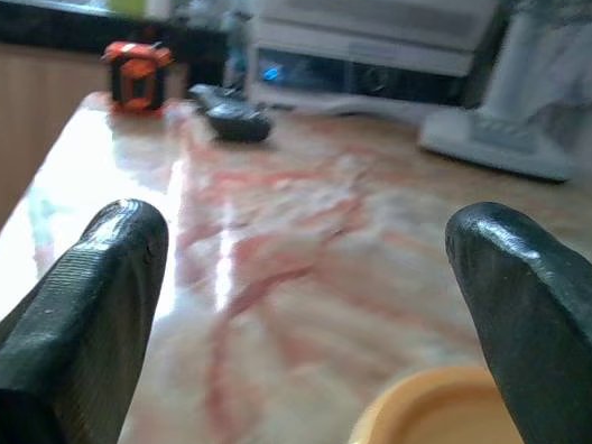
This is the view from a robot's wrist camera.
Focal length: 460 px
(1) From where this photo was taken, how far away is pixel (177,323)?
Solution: ~9.3 inches.
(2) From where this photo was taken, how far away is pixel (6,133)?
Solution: ~38.6 inches.
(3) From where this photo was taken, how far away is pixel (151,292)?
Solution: ~3.7 inches.
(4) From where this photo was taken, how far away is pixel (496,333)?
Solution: ~3.4 inches.
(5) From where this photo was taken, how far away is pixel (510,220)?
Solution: ~3.6 inches.
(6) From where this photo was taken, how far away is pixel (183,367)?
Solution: ~8.2 inches.
